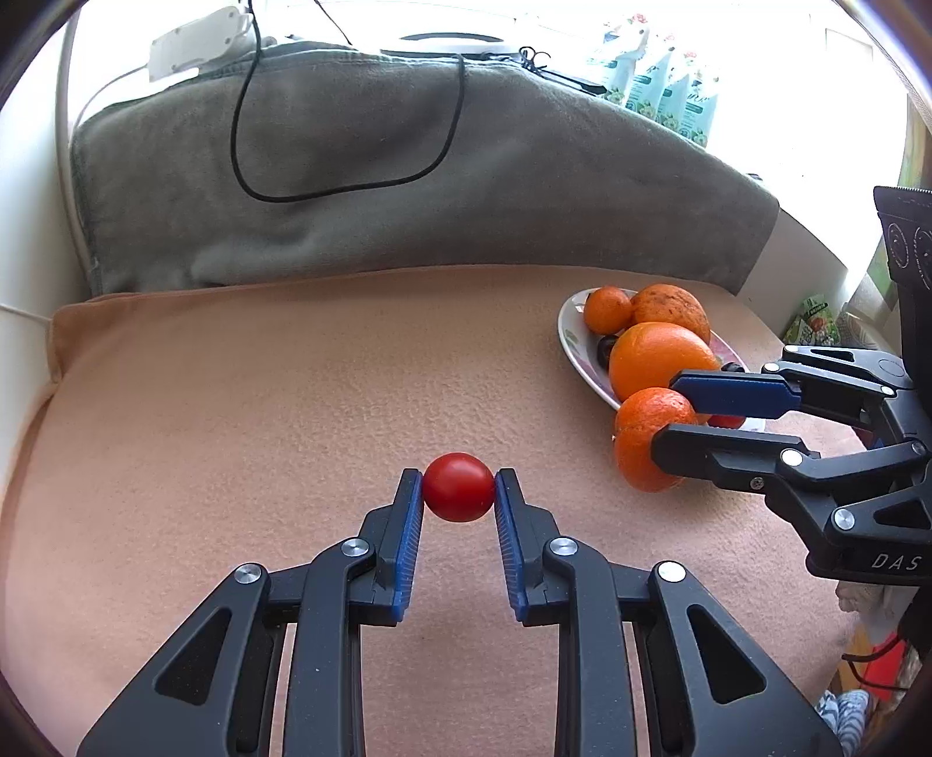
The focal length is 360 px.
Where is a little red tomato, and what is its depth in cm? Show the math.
Position in the image: (459, 487)
Opposite edges: (422, 487), (495, 487)
Apparent size = 495 − 422 = 73 px
Physical size ≈ 2.4 cm
Distance = focal length × physical size ÷ apparent size = 360 × 2.4 ÷ 73 = 11.8 cm
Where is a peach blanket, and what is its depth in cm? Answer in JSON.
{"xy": [233, 408], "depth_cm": 18.0}
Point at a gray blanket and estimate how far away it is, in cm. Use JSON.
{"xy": [350, 175], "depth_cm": 21.6}
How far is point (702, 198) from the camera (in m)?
0.298
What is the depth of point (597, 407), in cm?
22.0
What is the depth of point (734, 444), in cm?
8.6
